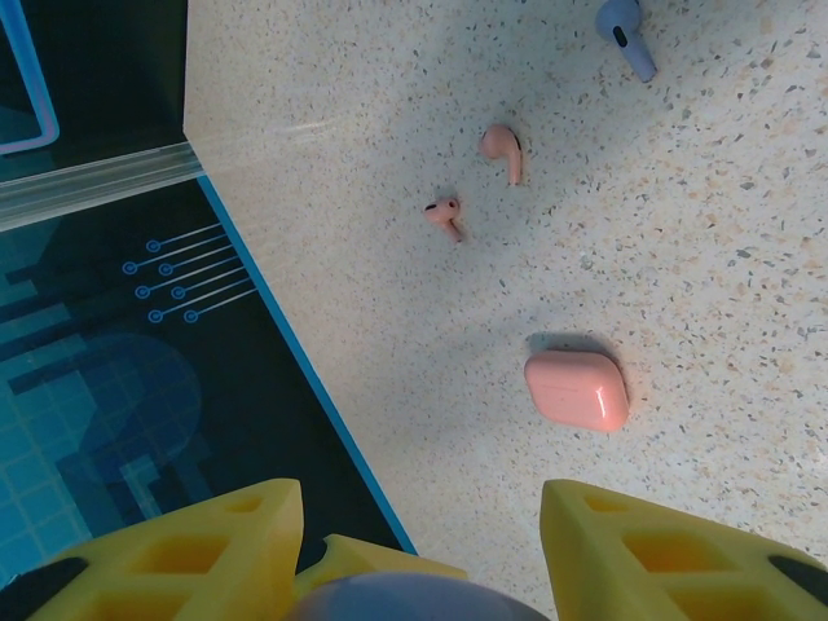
Operator: left or right of the gripper, the pink case at (577,390)?
A: left
B: right
Robot: B
Operator: Teleop check — nudging the hand 30 cm forward, would it still be short of the pink case at (577,390)?
A: Yes
B: No
Robot: B
Operator: what correction lines the end effector up with the purple earbud at (628,32)? horizontal and vertical
A: left by 8 cm; down by 8 cm
B: right by 8 cm; up by 8 cm
C: left by 8 cm; up by 8 cm
D: right by 8 cm; down by 8 cm
Robot: B
